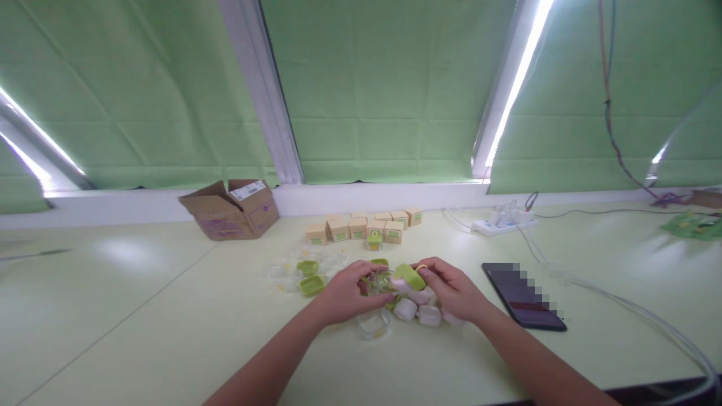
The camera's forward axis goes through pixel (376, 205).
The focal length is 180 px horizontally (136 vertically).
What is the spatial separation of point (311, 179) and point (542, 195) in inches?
36.31

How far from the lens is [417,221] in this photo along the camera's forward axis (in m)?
0.617

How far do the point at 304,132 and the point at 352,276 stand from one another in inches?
26.28

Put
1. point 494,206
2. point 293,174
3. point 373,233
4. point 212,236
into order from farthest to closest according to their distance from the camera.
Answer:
1. point 494,206
2. point 293,174
3. point 212,236
4. point 373,233

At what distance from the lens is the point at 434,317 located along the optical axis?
302 mm

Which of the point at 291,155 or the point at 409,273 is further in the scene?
the point at 291,155

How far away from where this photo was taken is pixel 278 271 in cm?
42.1

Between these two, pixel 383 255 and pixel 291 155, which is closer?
pixel 383 255

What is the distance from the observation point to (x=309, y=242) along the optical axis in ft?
1.706

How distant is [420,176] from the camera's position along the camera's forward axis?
81.3 cm

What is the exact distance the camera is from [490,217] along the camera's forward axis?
60.7cm

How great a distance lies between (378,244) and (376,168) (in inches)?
17.77

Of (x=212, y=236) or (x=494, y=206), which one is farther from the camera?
(x=494, y=206)

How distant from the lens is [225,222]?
53.2 cm

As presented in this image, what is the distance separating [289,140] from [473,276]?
33.16 inches

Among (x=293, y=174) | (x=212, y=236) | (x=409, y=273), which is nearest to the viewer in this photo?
(x=409, y=273)

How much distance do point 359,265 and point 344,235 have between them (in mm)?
244

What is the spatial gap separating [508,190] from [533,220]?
189 millimetres

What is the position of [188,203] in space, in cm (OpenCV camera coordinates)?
(-49.8, -0.6, 48.6)

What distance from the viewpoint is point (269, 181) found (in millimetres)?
767

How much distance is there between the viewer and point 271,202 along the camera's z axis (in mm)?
649

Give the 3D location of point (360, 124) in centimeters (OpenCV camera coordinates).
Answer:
(-6.0, -39.8, 68.2)

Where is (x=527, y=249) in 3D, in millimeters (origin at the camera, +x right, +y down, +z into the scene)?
(354, 135, 432)
